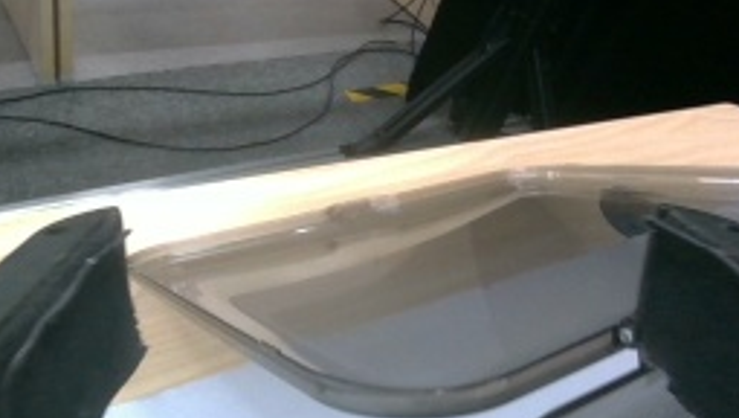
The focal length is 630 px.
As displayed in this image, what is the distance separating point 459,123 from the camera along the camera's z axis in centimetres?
148.3

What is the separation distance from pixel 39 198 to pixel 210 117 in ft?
1.384

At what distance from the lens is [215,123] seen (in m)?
1.369

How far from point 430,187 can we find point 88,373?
0.876ft

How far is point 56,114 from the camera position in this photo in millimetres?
1232

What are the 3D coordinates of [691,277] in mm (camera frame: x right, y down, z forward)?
(44, 9, 90)

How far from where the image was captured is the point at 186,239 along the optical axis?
0.844 ft

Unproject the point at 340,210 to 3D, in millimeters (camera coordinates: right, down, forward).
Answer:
(-14, 1, 300)

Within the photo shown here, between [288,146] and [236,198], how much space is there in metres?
1.116

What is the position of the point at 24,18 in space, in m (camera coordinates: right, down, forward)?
(-0.716, -0.394, 1.246)

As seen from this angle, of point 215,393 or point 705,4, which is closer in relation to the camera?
point 215,393

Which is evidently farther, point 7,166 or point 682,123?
point 7,166

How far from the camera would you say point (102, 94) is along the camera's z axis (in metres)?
1.320

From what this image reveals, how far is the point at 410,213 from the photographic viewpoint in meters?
0.312

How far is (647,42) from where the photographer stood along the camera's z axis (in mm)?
1262

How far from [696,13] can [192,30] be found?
1139 mm

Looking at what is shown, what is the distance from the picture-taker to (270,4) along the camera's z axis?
5.958ft

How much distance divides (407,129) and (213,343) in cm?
123.1

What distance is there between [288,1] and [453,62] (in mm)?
682

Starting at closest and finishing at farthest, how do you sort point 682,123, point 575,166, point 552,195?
1. point 552,195
2. point 575,166
3. point 682,123

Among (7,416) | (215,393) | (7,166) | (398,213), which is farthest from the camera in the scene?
(7,166)

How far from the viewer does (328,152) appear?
141.3 centimetres

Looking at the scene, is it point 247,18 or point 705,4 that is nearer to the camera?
point 705,4
